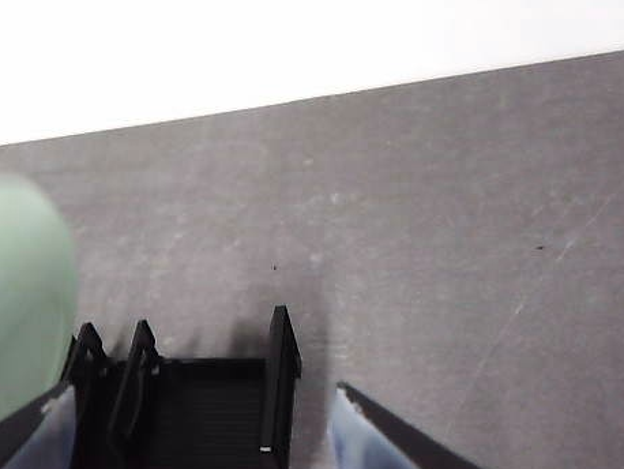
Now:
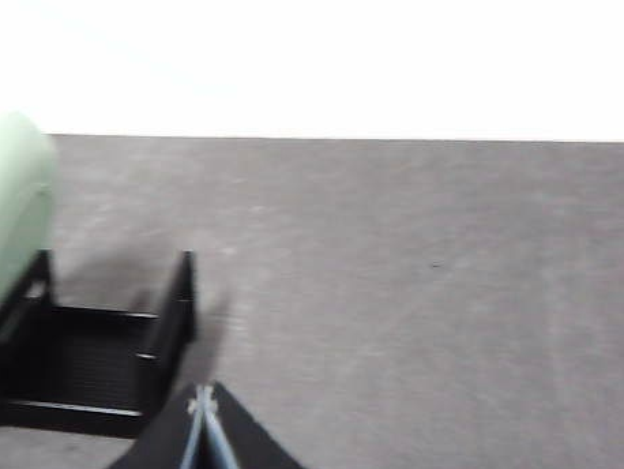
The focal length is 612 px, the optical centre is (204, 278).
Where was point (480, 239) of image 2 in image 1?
[587, 203]
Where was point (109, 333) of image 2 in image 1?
[218, 380]
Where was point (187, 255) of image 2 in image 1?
[284, 310]
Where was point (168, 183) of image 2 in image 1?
[237, 177]
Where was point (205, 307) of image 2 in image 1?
[303, 334]
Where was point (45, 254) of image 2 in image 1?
[145, 320]
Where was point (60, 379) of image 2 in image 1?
[183, 440]
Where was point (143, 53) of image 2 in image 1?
[186, 33]
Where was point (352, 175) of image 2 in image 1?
[432, 133]
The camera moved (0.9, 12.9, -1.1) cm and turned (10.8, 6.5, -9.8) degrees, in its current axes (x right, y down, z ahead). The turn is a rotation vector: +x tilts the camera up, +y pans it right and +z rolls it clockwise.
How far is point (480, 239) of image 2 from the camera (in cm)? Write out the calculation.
Same point in image 1: (587, 203)
Lens distortion: small
Corrected for the turn = (587, 203) rotated by (-10.8, -6.5, 9.8) degrees = (495, 376)
Disparity in y = 376 - 239 = 137 px
Pixels from centre = 376 - 278 = 98 px
Depth = (focal length * move down - pixels from centre * move ahead) / disparity = (612 * 12.9 - 98 * (-1.1)) / 137 = (7894.8 - (-107.8)) / 137 = 8002.6 / 137 = 58.4 cm
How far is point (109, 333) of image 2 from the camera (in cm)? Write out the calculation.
Same point in image 1: (218, 380)
Lens distortion: small
Corrected for the turn = (218, 380) rotated by (-10.8, -6.5, 9.8) degrees = (119, 499)
Disparity in y = 499 - 333 = 166 px
Pixels from centre = 499 - 278 = 221 px
Depth = (focal length * move down - pixels from centre * move ahead) / disparity = (612 * 12.9 - 221 * (-1.1)) / 166 = (7894.8 - (-243.1)) / 166 = 8137.9 / 166 = 49.0 cm
